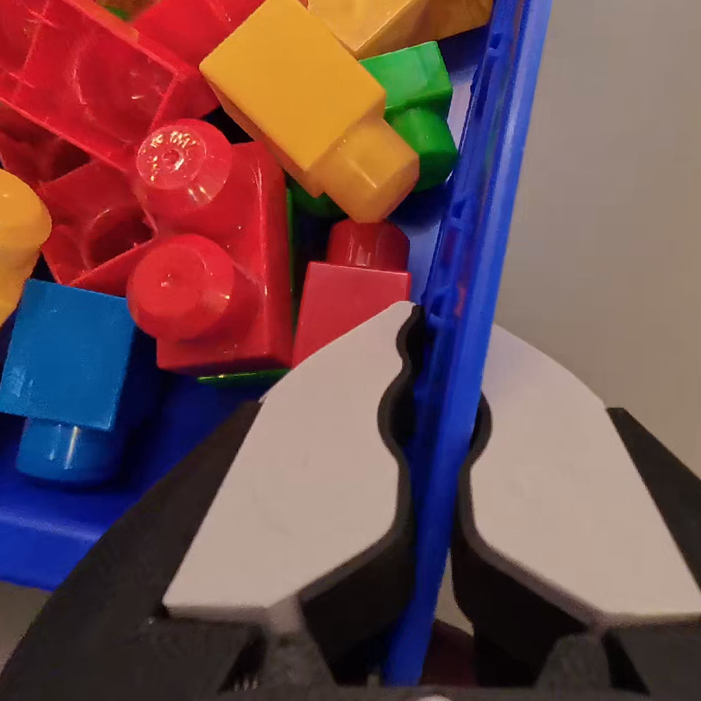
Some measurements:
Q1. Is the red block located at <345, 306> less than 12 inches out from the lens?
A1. Yes

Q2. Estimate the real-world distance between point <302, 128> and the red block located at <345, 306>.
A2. About 1.9 inches

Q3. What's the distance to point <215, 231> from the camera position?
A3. About 5.9 inches

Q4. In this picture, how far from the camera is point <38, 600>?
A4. About 7.6 inches

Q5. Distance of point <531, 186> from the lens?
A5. About 8.1 inches

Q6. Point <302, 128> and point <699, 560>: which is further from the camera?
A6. Point <302, 128>

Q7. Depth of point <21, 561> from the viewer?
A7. About 5.4 inches

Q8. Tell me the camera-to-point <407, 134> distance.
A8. About 6.6 inches

